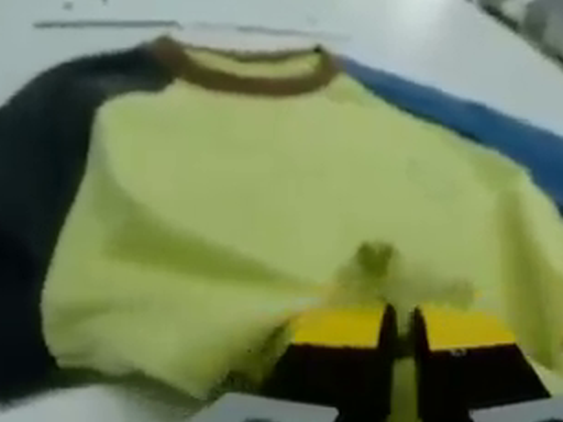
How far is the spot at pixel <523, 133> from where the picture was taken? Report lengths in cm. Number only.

28.6

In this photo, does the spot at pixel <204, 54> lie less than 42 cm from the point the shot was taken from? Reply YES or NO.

YES

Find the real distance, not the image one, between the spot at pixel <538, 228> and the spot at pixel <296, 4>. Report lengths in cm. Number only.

32.4

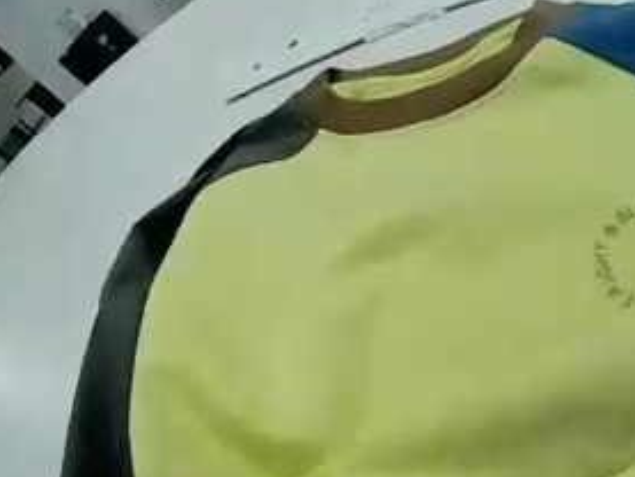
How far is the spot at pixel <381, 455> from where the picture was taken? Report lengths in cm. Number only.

10.4

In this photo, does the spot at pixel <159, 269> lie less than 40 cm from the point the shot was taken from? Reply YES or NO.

YES

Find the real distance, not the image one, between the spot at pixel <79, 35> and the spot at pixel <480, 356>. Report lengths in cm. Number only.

274.1

